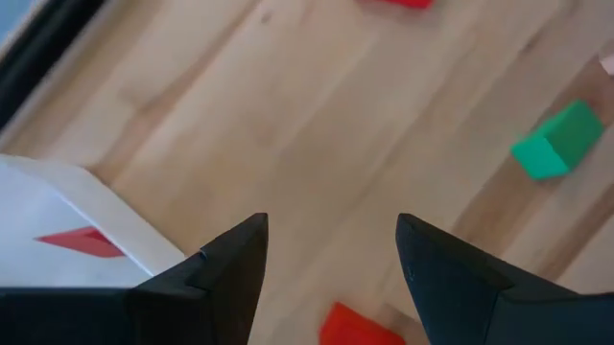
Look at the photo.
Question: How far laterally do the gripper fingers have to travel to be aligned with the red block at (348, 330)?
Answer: Right by 19 millimetres

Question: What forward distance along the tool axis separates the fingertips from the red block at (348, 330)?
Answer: Approx. 81 millimetres

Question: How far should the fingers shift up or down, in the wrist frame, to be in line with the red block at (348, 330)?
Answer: Down by 132 millimetres

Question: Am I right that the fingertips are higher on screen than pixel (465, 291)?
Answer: Yes

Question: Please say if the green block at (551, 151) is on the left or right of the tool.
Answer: Right

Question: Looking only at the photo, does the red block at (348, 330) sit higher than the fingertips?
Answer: No

